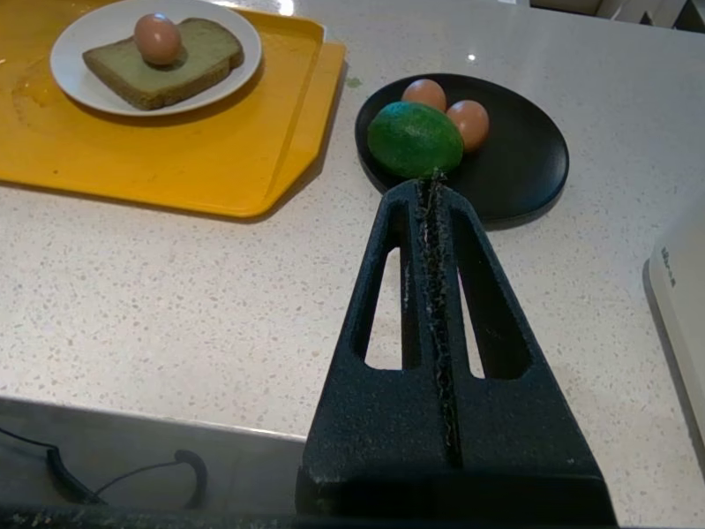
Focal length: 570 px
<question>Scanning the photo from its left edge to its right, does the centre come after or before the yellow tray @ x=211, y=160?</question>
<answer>After.</answer>
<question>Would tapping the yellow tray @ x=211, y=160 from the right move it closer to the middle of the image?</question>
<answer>No.</answer>
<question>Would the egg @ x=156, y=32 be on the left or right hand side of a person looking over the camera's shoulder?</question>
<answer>Left.</answer>
